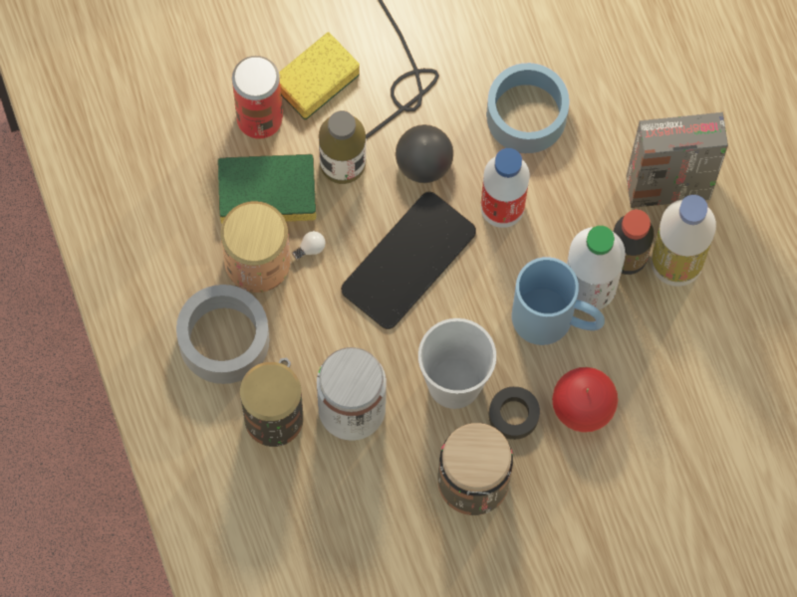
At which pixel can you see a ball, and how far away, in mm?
(424, 153), 3402 mm

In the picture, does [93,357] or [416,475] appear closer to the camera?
[416,475]

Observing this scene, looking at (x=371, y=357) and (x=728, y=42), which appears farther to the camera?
(x=728, y=42)

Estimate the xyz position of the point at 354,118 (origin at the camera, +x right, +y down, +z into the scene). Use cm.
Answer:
(-4.9, -19.9, 334.5)

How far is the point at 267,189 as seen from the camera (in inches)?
134.80

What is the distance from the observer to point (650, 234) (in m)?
3.345

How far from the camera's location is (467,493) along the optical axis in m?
3.251

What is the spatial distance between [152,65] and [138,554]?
2.667 feet

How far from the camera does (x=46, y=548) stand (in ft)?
13.232

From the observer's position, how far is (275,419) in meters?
3.254

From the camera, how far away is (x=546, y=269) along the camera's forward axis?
3.350 meters

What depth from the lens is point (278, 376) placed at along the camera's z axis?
128.54 inches

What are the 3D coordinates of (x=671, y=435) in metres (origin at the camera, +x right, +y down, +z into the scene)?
(0.305, 0.153, 3.376)

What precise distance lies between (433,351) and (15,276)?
3.217ft

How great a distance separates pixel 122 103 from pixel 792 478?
875 mm

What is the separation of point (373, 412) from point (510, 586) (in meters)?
0.248

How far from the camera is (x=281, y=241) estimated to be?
3322 millimetres

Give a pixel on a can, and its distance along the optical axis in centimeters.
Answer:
(257, 97), 334.8 centimeters
